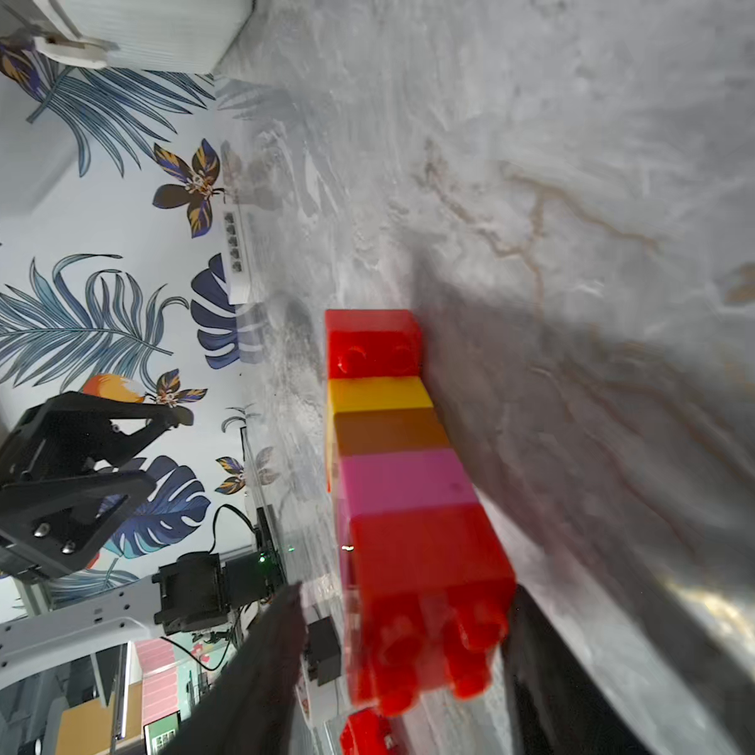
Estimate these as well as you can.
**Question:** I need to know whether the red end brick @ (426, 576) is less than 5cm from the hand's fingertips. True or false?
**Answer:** true

